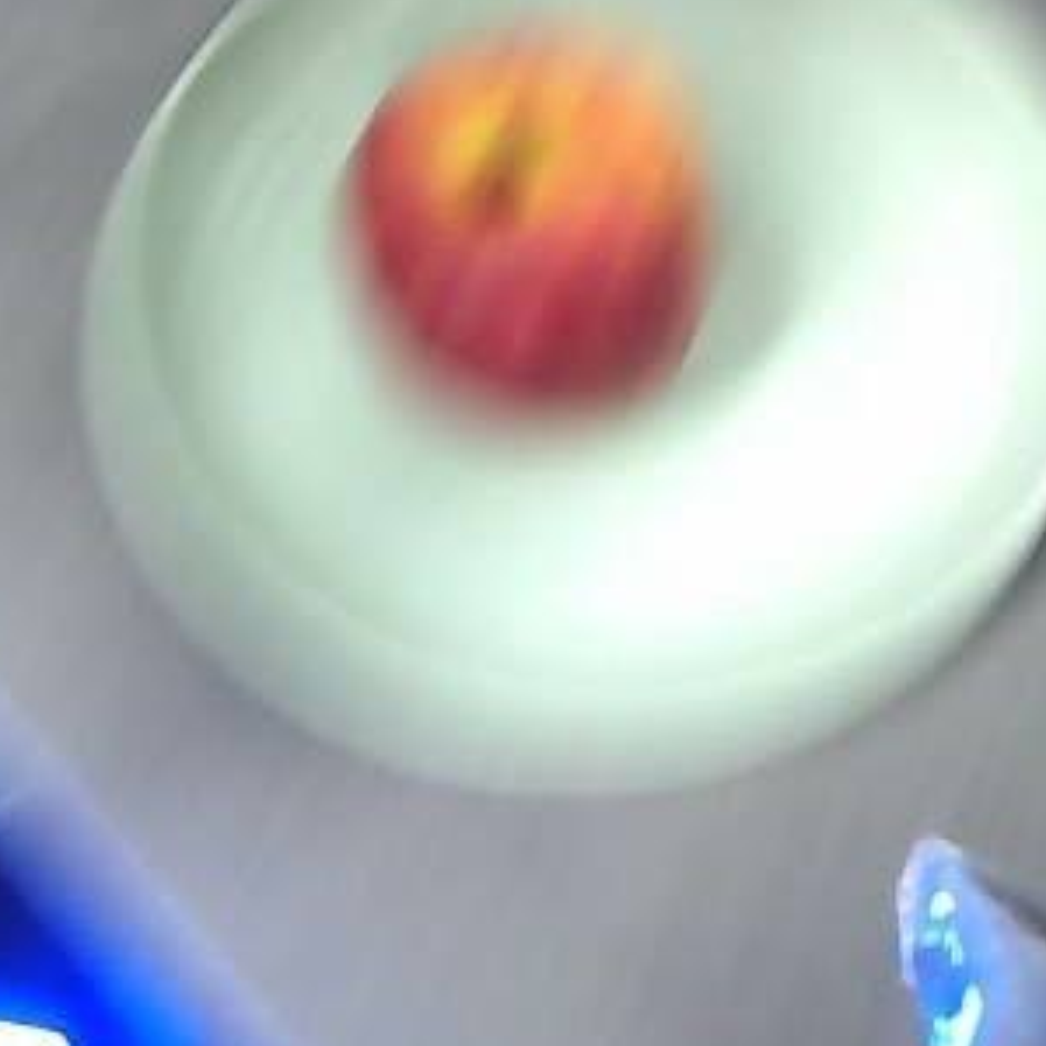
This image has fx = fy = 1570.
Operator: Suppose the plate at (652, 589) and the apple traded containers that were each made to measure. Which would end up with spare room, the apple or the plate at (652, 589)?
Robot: The apple
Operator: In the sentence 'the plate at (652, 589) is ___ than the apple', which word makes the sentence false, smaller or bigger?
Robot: Smaller
